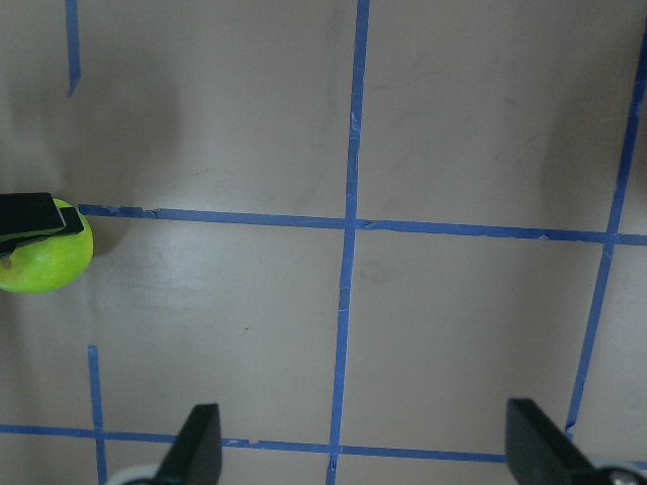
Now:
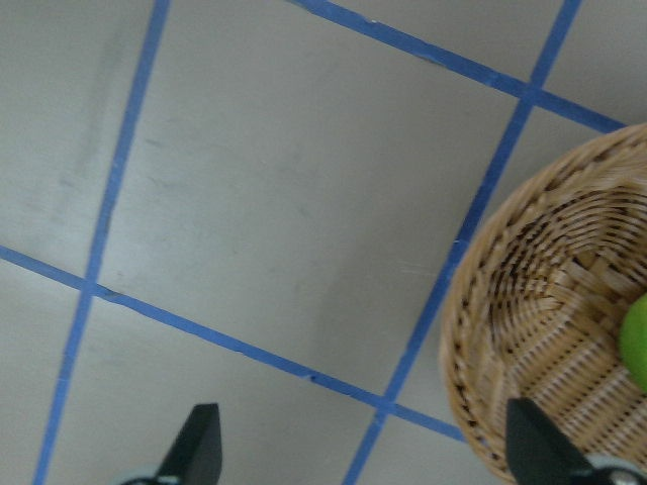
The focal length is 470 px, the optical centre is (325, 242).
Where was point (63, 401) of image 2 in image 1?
[346, 328]
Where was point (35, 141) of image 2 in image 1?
[284, 119]
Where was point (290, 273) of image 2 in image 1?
[510, 155]
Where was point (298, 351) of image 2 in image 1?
[530, 217]
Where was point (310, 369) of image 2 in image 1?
[543, 229]
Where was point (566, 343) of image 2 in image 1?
out of view
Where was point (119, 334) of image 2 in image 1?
[382, 255]
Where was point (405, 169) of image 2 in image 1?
[583, 40]
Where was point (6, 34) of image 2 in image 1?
[243, 40]
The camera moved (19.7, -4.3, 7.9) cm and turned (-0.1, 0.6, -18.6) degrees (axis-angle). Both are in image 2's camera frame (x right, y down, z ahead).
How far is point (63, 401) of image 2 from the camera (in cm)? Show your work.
Same point in image 1: (346, 328)
Lens distortion: small
With the camera's turn undone = (346, 328) rotated by (0.1, -0.6, 18.6) degrees = (313, 329)
Disparity in x = 313 − 63 = 250 px
Pixels from centre = 313 − 325 = -12 px
Depth = (focal length × move right − pixels from centre × move ahead) ÷ disparity = (470 × 19.7 − (-12) × 7.9) ÷ 250 = (9259 − (-94.8)) ÷ 250 = 9353.8 ÷ 250 = 37.4 cm
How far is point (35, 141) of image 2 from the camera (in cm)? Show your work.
Same point in image 1: (284, 119)
Lens distortion: small
With the camera's turn undone = (284, 119) rotated by (0.1, -0.6, 18.6) degrees = (321, 111)
Disparity in x = 321 − 35 = 286 px
Pixels from centre = 321 − 325 = -4 px
Depth = (focal length × move right − pixels from centre × move ahead) ÷ disparity = (470 × 19.7 − (-4) × 7.9) ÷ 286 = (9259 − (-31.6)) ÷ 286 = 9290.6 ÷ 286 = 32.5 cm
